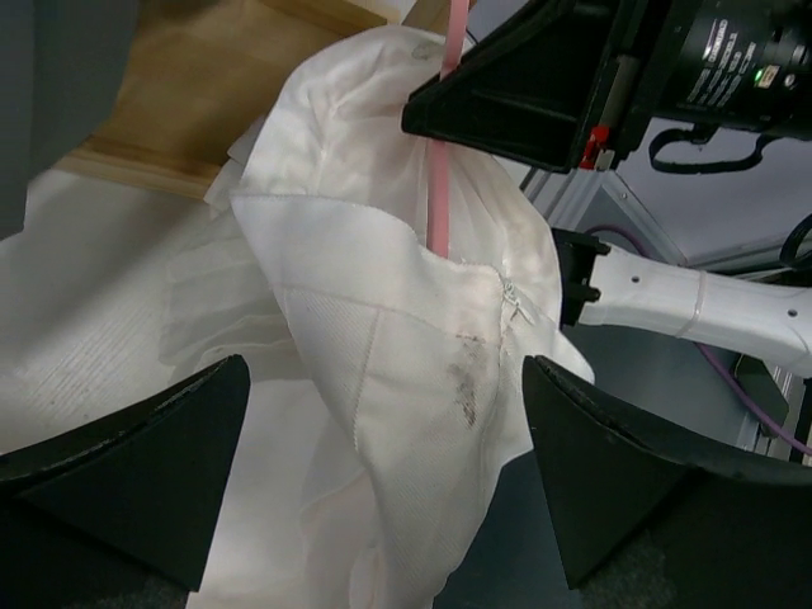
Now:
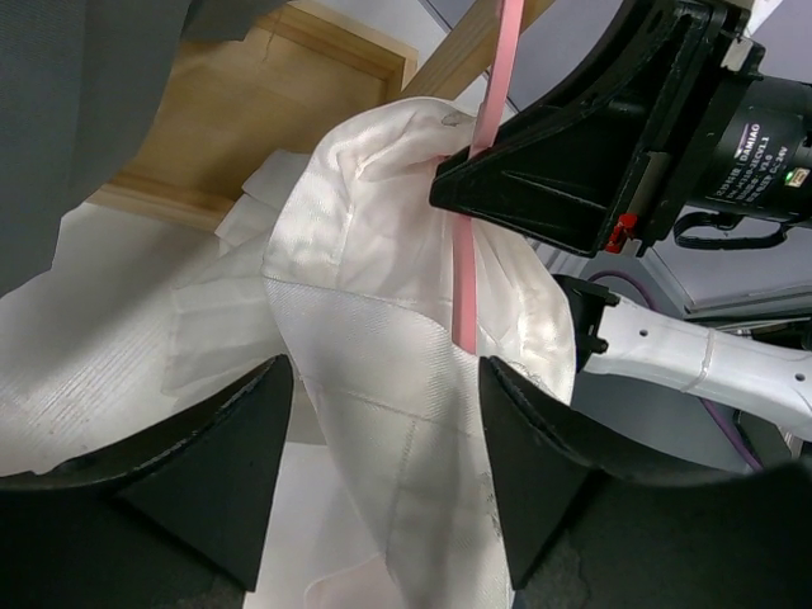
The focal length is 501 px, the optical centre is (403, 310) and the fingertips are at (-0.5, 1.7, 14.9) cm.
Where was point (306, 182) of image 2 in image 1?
[276, 117]
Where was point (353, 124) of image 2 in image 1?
[321, 60]
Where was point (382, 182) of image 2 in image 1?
[356, 122]
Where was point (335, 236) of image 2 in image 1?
[309, 172]
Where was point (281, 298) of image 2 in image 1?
[248, 211]
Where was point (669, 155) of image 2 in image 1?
[637, 60]
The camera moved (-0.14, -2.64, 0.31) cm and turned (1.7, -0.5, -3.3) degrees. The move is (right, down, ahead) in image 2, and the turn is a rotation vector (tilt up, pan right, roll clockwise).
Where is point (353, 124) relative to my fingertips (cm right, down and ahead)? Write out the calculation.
Same point in image 1: (321, 60)
Lens distortion: small
Without the rotation = (321, 60) rotated by (-1.7, 0.5, 3.3) degrees = (340, 75)
Shift in y = 75 - 124 = -49 px
Pixels from centre = 75 - 310 = -235 px
Depth = (focal length * move down - pixels from centre * move ahead) / shift = (501 * (-2.64) - (-235) * 0.31) / (-49) = (-1322.64 - (-72.85)) / (-49) = -1249.79 / (-49) = 25.5 cm
Right of the camera = (x - centre x) * depth / focal length = (353 - 403) * 25.5 / 501 = -2.5 cm
Down from the camera = (y - centre y) * depth / focal length = (124 - 310) * 25.5 / 501 = -9.5 cm
Offset = (right, down, depth) - fingertips = (-2.5, -9.5, 25.5) - (-0.5, 1.7, 14.9) = (-2.0, -11.2, 10.6) cm
Between the fingers? no
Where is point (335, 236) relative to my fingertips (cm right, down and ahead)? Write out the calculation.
Same point in image 1: (309, 172)
Lens distortion: small
Without the rotation = (309, 172) rotated by (-1.7, 0.5, 3.3) degrees = (322, 183)
Shift in y = 183 - 236 = -53 px
Pixels from centre = 183 - 310 = -127 px
Depth = (focal length * move down - pixels from centre * move ahead) / shift = (501 * (-2.64) - (-127) * 0.31) / (-53) = (-1322.64 - (-39.37)) / (-53) = -1283.27 / (-53) = 24.2 cm
Right of the camera = (x - centre x) * depth / focal length = (335 - 403) * 24.2 / 501 = -3.3 cm
Down from the camera = (y - centre y) * depth / focal length = (236 - 310) * 24.2 / 501 = -3.6 cm
Offset = (right, down, depth) - fingertips = (-3.3, -3.6, 24.2) - (-0.5, 1.7, 14.9) = (-2.8, -5.3, 9.3) cm
Between the fingers? no
